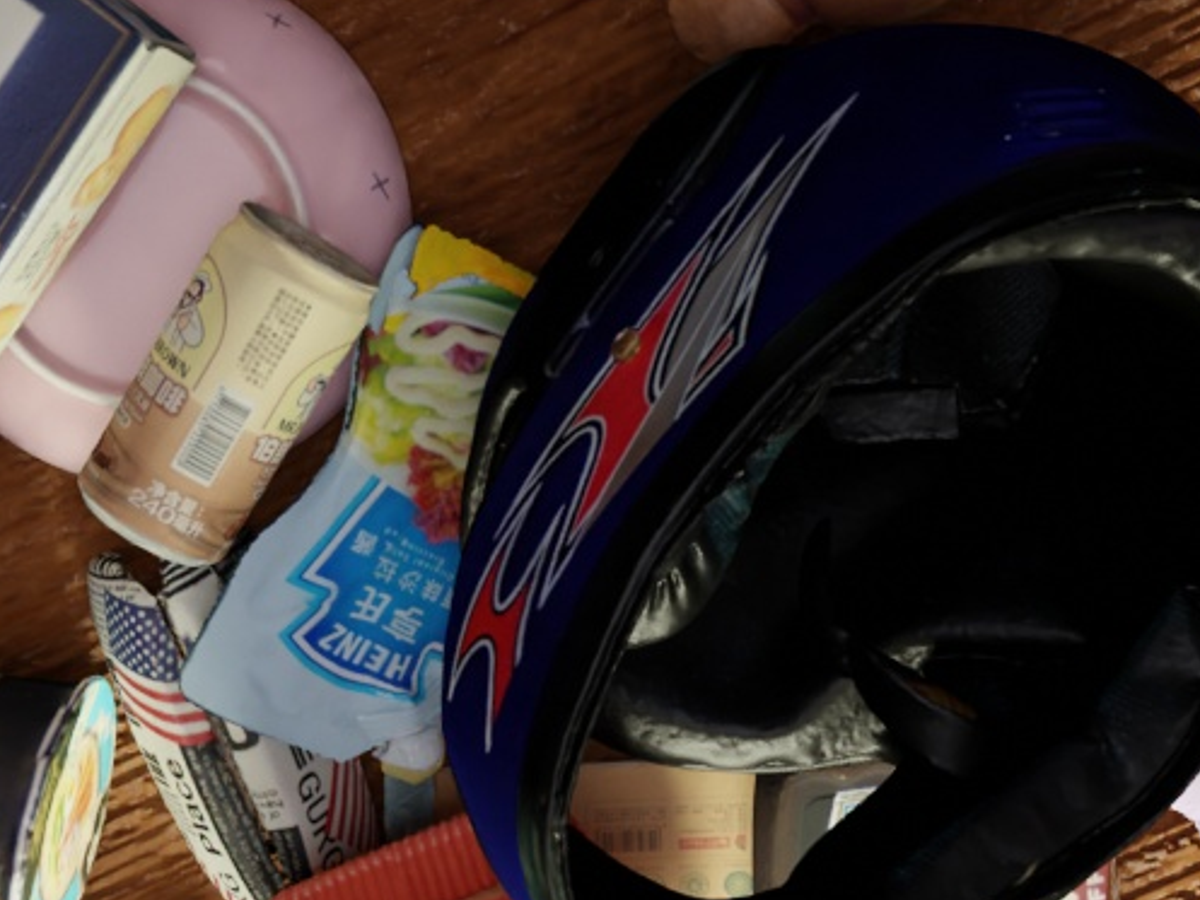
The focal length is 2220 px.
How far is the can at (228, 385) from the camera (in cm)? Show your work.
Edge pixels: (317, 236), (138, 547)
Real size ~ 12.3 cm
Size in the image = sqrt((317 - 138)**2 + (547 - 236)**2) = 359 px
Distance from the camera = focal length * real size / size in the image = 2220 * 12.3 / 359 = 76.1 cm
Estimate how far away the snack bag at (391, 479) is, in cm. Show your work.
Edge pixels: (530, 274), (294, 747)
Real size ~ 19.1 cm
Size in the image = sqrt((530 - 294)**2 + (747 - 274)**2) = 529 px
Distance from the camera = focal length * real size / size in the image = 2220 * 19.1 / 529 = 80.2 cm
